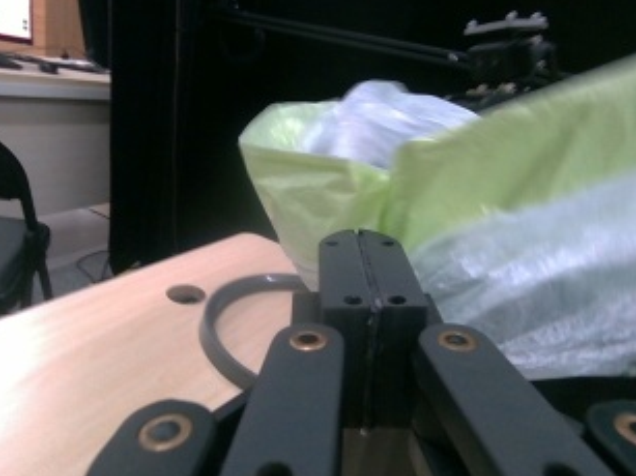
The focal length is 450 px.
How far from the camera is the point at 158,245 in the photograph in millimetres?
1682

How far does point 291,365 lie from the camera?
0.065m

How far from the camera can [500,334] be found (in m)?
0.126

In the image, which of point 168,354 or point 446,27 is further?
point 446,27

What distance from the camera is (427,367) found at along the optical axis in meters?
0.069

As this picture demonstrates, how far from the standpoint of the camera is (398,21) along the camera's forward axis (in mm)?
1241

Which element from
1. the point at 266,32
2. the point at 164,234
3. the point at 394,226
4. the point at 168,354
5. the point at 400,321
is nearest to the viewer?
the point at 400,321

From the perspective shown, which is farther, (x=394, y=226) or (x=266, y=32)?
(x=266, y=32)

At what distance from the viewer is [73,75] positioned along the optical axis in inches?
62.02

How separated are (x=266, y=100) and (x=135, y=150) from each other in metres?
0.464

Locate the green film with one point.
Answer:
[566,150]

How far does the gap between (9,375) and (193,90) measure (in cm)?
135.1

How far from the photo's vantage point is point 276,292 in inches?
24.75

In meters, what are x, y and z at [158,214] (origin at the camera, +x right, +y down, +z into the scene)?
(-0.583, -0.087, 1.634)

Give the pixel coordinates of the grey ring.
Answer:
(218,325)

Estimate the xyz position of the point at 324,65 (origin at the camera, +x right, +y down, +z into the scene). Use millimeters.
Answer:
(18, -529, 1376)

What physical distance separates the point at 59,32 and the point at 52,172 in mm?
2538

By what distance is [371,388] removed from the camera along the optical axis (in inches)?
3.26

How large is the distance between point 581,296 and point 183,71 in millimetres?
1547
